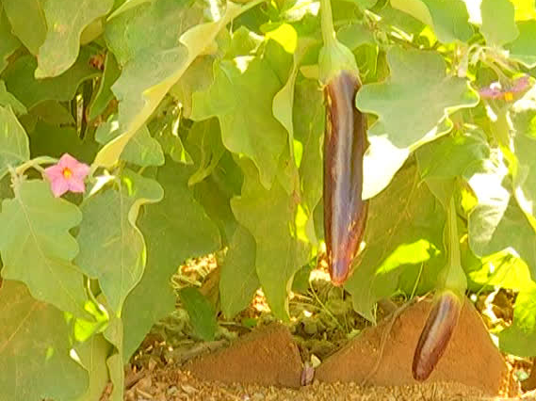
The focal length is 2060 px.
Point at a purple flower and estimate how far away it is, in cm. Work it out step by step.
Location: (506, 92)
Endpoints: (479, 95), (529, 84)
Apparent size = √((529 − 479)² + (95 − 84)²) = 51 px
Physical size ≈ 4.3 cm
Distance from the camera = focal length × physical size ÷ apparent size = 2060 × 4.3 ÷ 51 = 173.7 cm
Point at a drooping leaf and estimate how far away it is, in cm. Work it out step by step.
Location: (166, 252)
Endpoints: (126, 360), (190, 171)
Apparent size = √((190 − 126)² + (360 − 171)²) = 200 px
Physical size ≈ 20.4 cm
Distance from the camera = focal length × physical size ÷ apparent size = 2060 × 20.4 ÷ 200 = 210.1 cm
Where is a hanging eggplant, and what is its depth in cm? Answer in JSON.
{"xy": [341, 146], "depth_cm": 170.7}
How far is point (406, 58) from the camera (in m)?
1.743
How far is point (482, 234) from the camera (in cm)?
176.8
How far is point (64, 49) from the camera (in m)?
1.867
